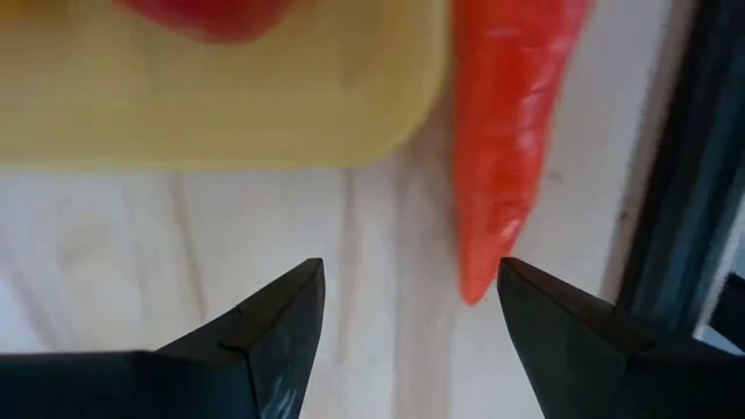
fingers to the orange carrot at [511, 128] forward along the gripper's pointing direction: 0.019 m.
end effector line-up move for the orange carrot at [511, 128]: 0.030 m to the right, 0.039 m up.
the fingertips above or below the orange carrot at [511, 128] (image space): Below.
